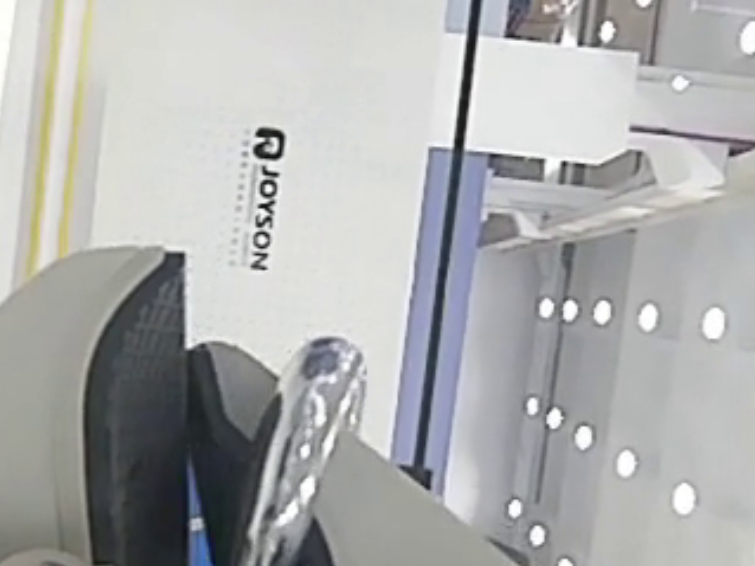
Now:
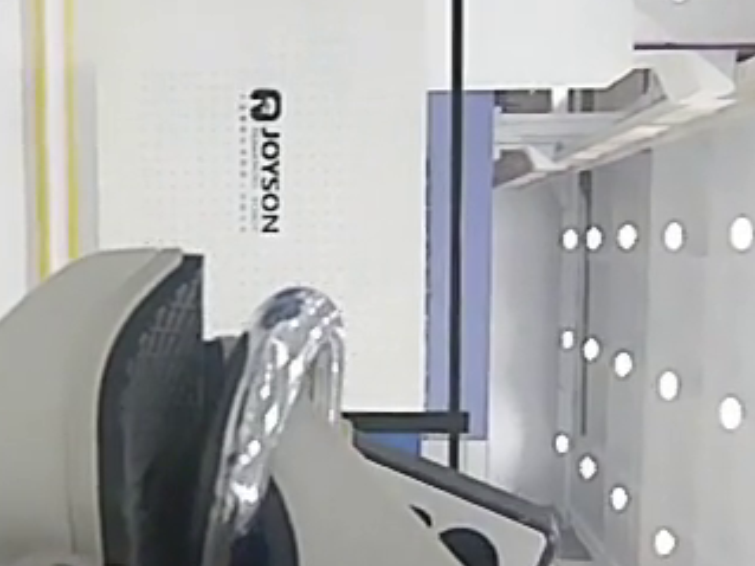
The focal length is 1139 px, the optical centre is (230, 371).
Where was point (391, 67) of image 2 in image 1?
[396, 120]
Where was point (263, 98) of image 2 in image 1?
[267, 137]
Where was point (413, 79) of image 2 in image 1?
[416, 134]
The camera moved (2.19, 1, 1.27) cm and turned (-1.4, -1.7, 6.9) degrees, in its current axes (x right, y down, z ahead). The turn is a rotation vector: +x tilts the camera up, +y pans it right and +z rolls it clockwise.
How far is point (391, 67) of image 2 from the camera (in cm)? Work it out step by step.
Match in image 1: (396, 120)
Lens distortion: small
Corrected for the turn = (396, 120) rotated by (1.4, 1.7, -6.9) degrees = (398, 69)
Parallax in x = 398 − 391 = 7 px, too small to triangulate
Depth by eye ≈ 304.0 cm
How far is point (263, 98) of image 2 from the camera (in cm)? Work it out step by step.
Match in image 1: (267, 137)
Lens distortion: small
Corrected for the turn = (267, 137) rotated by (1.4, 1.7, -6.9) degrees = (271, 103)
Parallax in x = 271 − 263 = 8 px, too small to triangulate
Depth by eye ≈ 309.4 cm
